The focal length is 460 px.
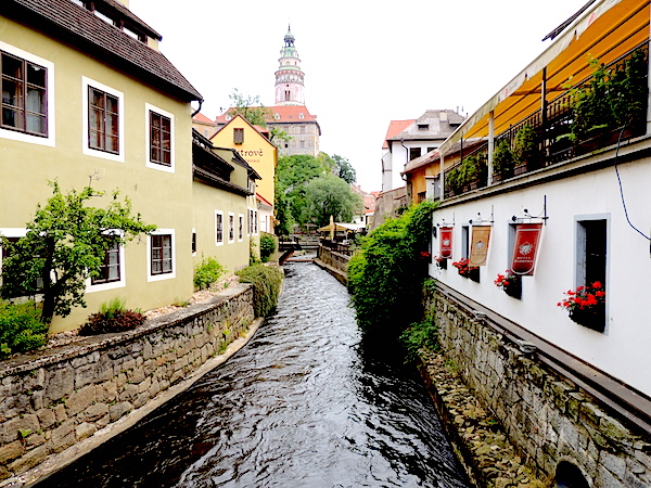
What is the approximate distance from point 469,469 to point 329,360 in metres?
7.10

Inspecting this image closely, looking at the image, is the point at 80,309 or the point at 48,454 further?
the point at 80,309

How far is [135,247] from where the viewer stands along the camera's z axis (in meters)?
11.1

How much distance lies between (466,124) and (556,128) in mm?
3667

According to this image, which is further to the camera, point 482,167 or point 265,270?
point 265,270

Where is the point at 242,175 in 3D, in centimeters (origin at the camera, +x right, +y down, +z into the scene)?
(-421, -349, 2308)

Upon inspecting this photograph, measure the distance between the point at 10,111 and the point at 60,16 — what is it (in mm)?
2345

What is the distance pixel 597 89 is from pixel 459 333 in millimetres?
5982

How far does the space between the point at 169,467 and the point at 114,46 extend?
897cm

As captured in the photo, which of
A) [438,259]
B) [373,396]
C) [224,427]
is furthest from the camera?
[438,259]

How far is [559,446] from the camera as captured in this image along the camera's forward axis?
5105 mm

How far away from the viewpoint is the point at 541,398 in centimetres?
560

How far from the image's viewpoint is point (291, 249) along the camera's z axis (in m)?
48.7

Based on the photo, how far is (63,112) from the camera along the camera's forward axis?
8883 millimetres

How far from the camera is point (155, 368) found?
10078 mm

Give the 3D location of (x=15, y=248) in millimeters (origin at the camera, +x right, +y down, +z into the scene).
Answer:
(-5220, 82, 7672)

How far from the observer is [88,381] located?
8055mm

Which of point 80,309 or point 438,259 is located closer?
point 80,309

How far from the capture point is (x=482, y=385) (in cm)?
808

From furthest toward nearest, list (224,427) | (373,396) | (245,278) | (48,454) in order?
(245,278), (373,396), (224,427), (48,454)

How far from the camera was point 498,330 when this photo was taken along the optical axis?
7.41 m

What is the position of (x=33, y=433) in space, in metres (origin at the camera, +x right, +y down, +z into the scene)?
(-4.46, 2.89, 6.95)

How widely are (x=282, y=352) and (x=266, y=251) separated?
22.0m
